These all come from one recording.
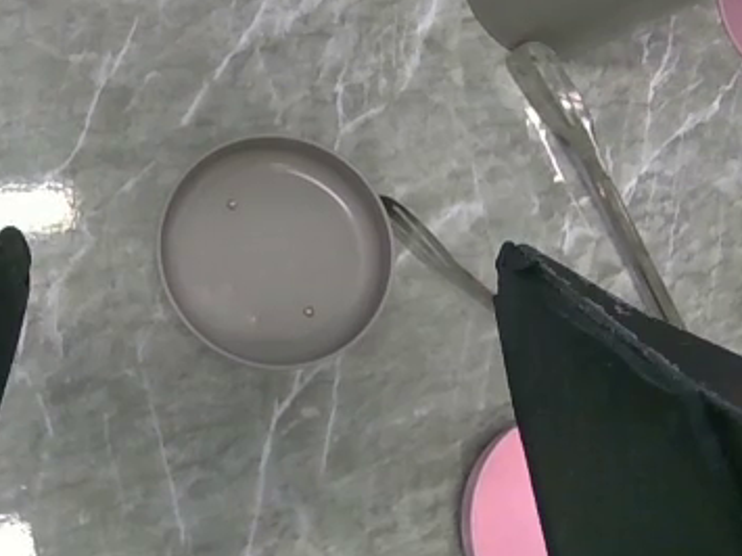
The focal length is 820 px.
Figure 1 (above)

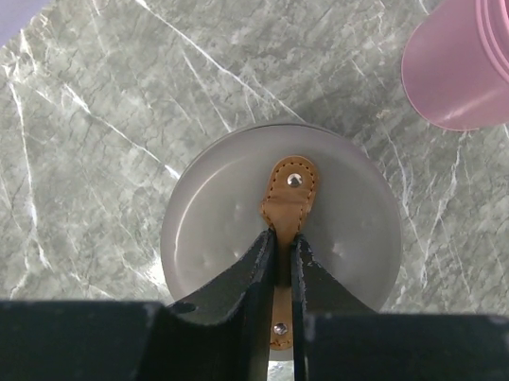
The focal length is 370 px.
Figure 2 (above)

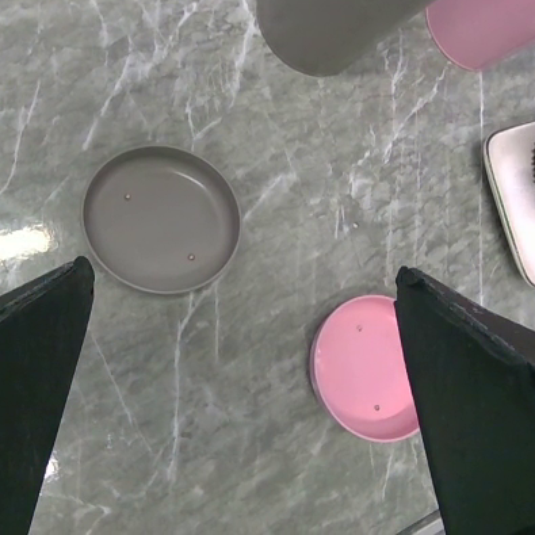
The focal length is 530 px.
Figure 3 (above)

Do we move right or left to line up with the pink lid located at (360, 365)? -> Right
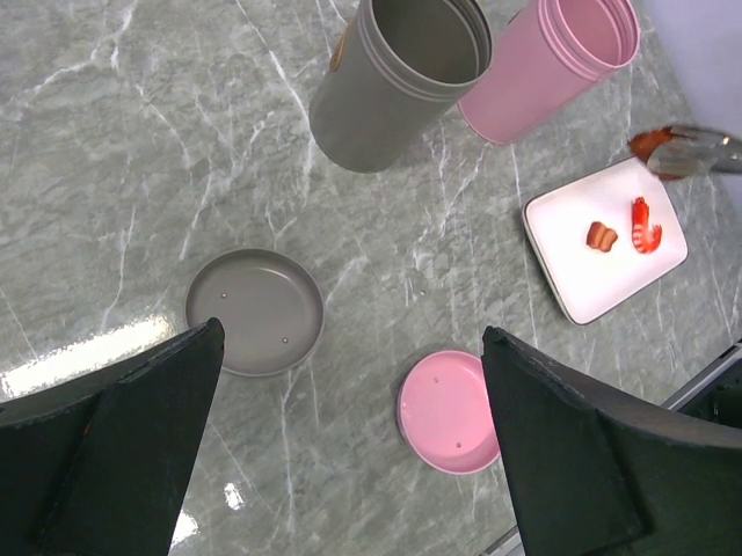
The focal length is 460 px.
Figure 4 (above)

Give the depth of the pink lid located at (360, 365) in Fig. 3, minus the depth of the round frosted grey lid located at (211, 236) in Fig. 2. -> 280 mm
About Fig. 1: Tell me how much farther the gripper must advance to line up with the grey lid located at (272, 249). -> Around 143 mm
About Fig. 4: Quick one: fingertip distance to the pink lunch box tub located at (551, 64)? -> Around 389 mm
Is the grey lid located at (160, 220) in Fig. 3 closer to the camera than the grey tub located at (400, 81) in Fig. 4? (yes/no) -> No
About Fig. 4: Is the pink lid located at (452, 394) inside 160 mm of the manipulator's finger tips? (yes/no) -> No
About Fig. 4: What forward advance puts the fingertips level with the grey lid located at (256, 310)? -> Around 146 mm
